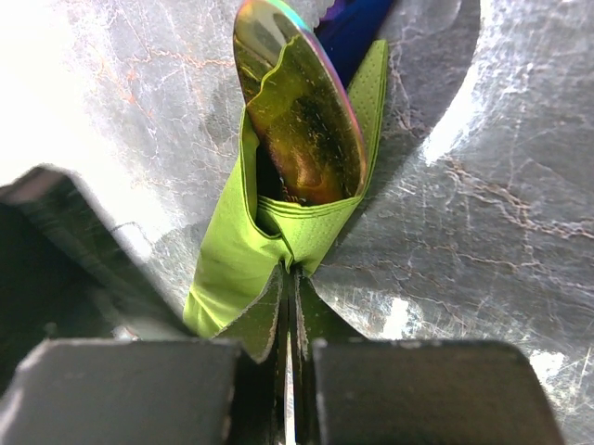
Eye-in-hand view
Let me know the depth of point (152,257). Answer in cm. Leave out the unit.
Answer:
30.4
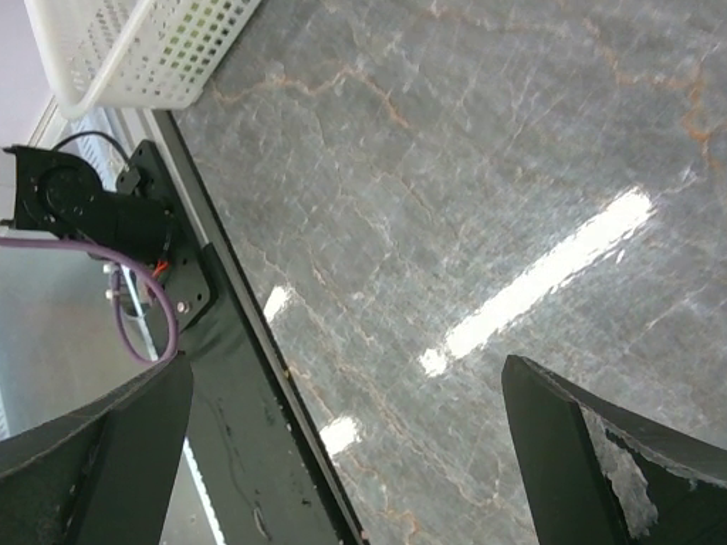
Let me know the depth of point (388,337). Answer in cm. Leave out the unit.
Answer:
37.0
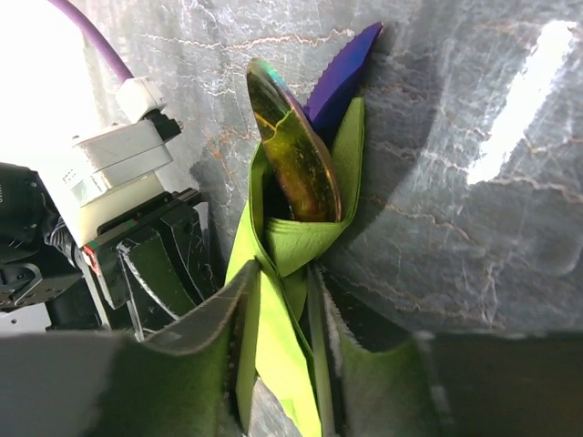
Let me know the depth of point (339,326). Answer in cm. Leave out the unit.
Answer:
8.1
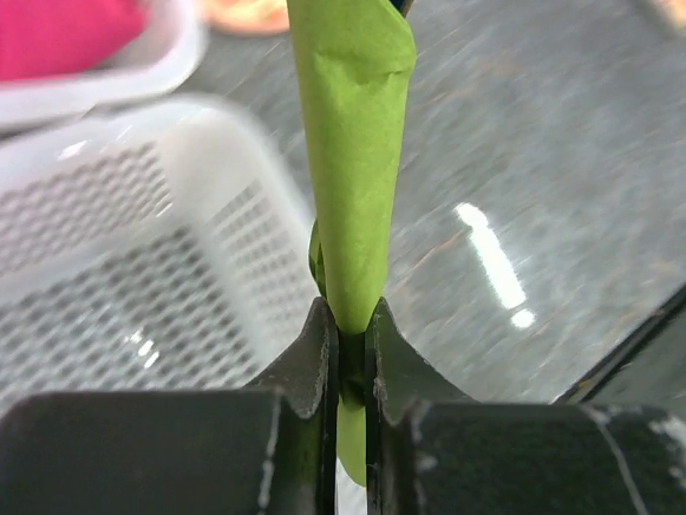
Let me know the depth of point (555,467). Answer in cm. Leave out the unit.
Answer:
3.1
